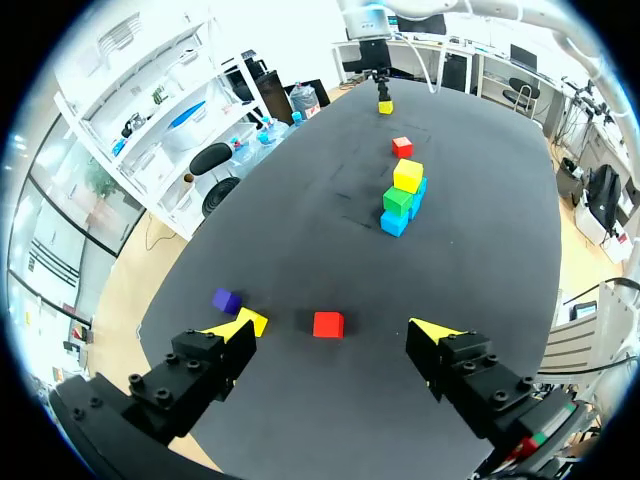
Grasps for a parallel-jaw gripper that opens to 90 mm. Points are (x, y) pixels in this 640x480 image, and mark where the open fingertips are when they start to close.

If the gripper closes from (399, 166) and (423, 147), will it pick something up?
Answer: No

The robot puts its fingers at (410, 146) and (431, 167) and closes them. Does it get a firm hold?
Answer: No

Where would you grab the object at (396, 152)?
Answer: [[388, 160], [412, 142]]

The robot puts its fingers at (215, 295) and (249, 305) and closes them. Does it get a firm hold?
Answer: Yes

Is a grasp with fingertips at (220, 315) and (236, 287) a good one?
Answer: Yes

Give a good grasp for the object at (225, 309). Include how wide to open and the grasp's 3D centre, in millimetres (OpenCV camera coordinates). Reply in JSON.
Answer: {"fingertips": [[225, 325], [235, 282]], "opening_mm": 73, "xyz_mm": [-158, 94, 300]}

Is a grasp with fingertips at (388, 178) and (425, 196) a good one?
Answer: Yes

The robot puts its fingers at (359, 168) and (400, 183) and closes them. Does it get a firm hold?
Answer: No

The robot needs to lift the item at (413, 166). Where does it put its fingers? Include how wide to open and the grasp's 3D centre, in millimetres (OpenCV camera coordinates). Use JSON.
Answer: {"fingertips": [[391, 176], [426, 192]], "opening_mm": 56, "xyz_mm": [108, -83, 267]}

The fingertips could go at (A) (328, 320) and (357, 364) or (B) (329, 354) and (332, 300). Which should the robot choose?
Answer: B

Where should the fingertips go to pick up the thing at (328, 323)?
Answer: [[311, 326], [352, 326]]

